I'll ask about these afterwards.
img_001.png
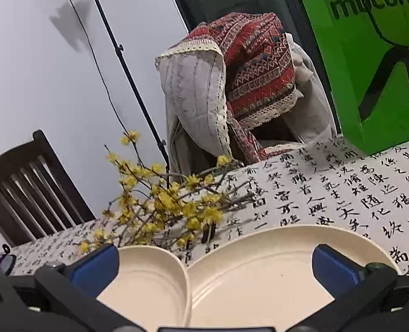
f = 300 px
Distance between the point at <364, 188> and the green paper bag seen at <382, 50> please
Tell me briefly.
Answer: About 186 mm apart.
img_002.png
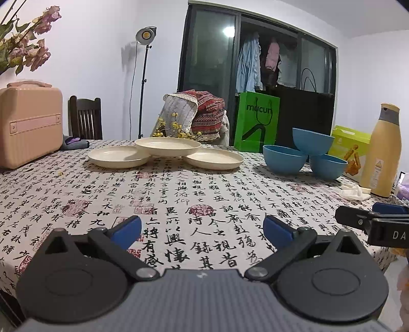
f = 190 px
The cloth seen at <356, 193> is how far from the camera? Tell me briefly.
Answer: It's about 420 mm away.
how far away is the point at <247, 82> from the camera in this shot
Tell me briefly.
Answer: It's 2751 mm away.
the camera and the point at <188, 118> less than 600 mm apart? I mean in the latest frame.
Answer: No
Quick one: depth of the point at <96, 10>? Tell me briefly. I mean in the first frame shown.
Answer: Roughly 1510 mm.
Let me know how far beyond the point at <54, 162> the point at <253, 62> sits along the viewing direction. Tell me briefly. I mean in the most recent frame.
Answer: By about 2157 mm.
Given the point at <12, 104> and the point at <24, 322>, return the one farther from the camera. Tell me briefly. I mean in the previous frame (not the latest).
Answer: The point at <12, 104> is the farther one.
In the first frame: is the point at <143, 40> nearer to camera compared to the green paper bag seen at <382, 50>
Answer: No
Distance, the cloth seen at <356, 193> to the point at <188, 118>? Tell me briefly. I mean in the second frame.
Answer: roughly 1074 mm
